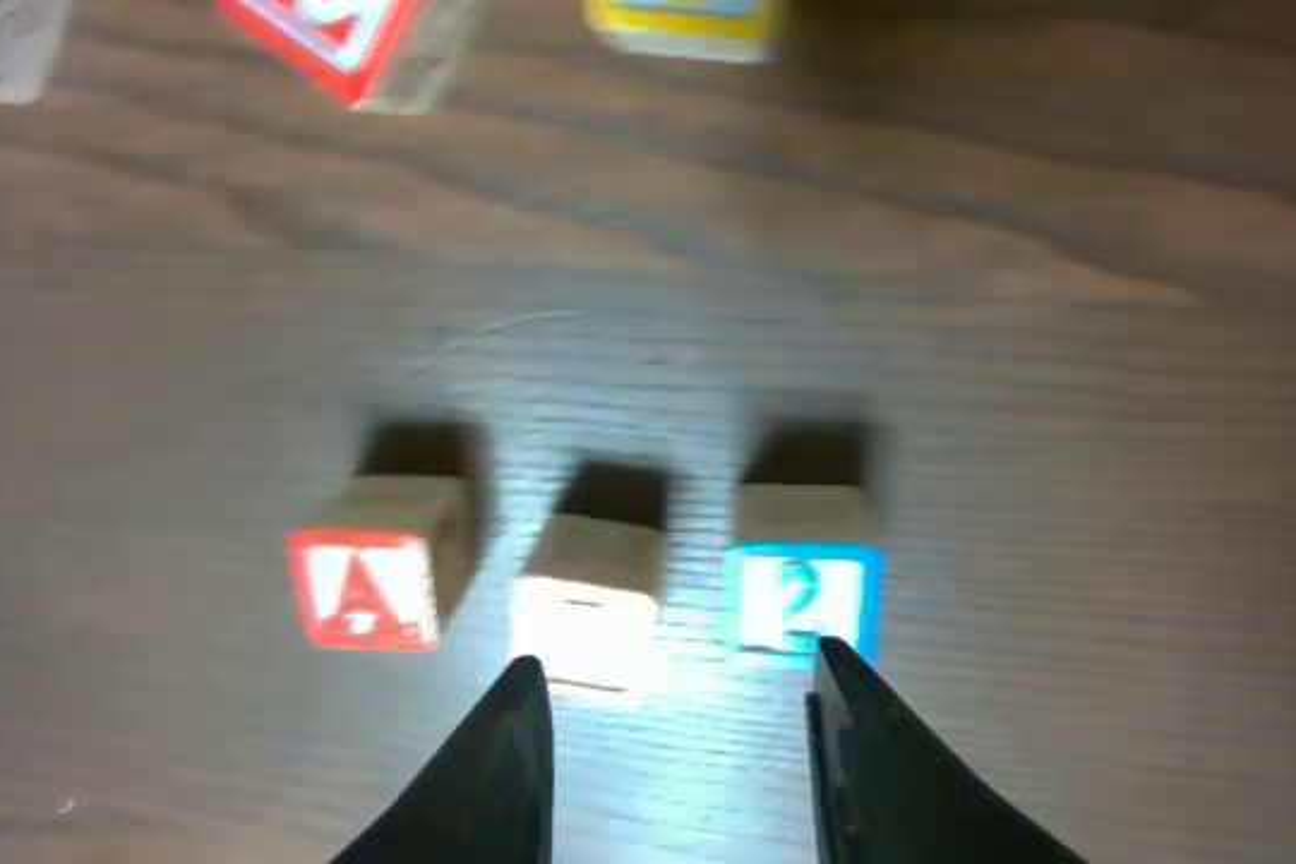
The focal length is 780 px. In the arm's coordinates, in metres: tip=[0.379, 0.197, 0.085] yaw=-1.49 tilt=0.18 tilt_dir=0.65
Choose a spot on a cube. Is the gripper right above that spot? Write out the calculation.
Cube: pixel (802, 555)
Going straight down, the gripper lands at: (700, 469)
Offset right in the picture ≈ 0.022 m
Offset up in the picture ≈ -0.008 m
Picture right, in the arm's axes = (cos(yaw), sin(yaw)) = (cos(-1.49), sin(-1.49)) = (0.081, -0.997)
Picture up, in the arm's axes = (-sin(yaw), cos(yaw)) = (0.997, 0.081)
Move = offset right * picture right + offset up * picture up = 0.022 * (0.081, -0.997) + (-0.008) * (0.997, 0.081) = (-0.006, -0.023) m
Goal = tip + move = (0.379, 0.197) + (-0.006, -0.023) = (0.373, 0.174) m
Length of the move = sqrt((-0.006)^2 + (-0.023)^2) = 0.024 m
Lined up (within 0.02 m)? 0.024 >= 0.02, so no
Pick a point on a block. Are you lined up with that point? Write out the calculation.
Block: pixel (382, 543)
Going straight down, the gripper lands at: (700, 469)
Offset right in the picture ≈ -0.065 m
Offset up in the picture ≈ -0.010 m
Picture right, in the arm's axes = (cos(yaw), sin(yaw)) = (cos(-1.49), sin(-1.49)) = (0.081, -0.997)
Picture up, in the arm's axes = (-sin(yaw), cos(yaw)) = (0.997, 0.081)
Move = offset right * picture right + offset up * picture up = -0.065 * (0.081, -0.997) + (-0.010) * (0.997, 0.081) = (-0.015, 0.064) m
Goal = tip + move = (0.379, 0.197) + (-0.015, 0.064) = (0.364, 0.261) m
Length of the move = sqrt((-0.015)^2 + 0.064^2) = 0.066 m
Lined up (within 0.02 m)? 0.066 >= 0.02, so no
